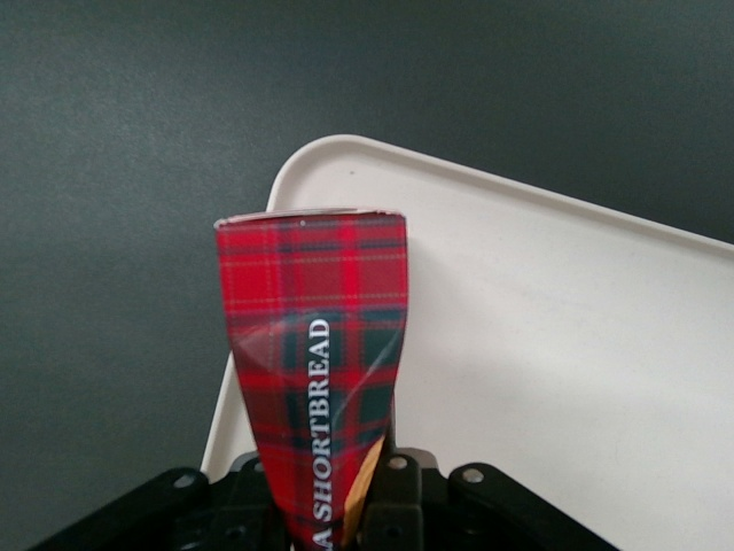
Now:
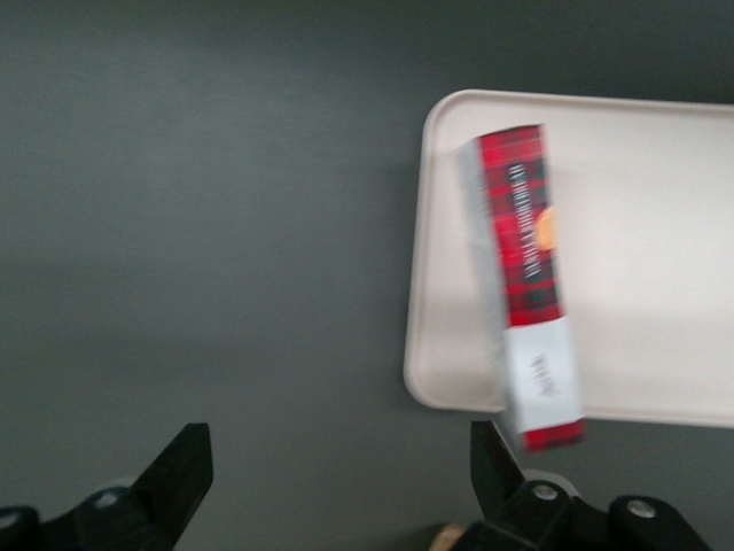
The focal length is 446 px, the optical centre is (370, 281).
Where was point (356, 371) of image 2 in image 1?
out of view
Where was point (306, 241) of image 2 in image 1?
[35, 341]
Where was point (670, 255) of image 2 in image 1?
[651, 461]
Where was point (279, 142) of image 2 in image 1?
[17, 157]
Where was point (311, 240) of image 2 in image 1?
[44, 340]
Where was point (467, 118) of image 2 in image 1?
[357, 183]
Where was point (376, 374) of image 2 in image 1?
out of view
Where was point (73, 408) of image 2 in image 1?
out of view
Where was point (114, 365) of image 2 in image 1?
out of view
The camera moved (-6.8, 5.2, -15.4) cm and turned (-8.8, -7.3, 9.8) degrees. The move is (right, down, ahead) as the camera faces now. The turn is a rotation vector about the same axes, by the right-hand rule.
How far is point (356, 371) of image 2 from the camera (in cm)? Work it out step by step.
In image 1: out of view, so can't triangulate
Estimated depth ≈ 39.6 cm
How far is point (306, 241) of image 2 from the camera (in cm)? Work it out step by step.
In image 1: (35, 341)
Lens distortion: small
Without the rotation = (35, 341) rotated by (8.8, 7.3, -9.8) degrees = (129, 317)
Disparity in x = 129 - 306 = -177 px
Pixels from centre = 129 - 370 = -241 px
Depth = (focal length * move right - pixels from centre * move ahead) / disparity = (446 * (-6.8) - (-241) * (-15.4)) / (-177) = (-3032.8 - 3711.4) / (-177) = -6744.2 / (-177) = 38.1 cm
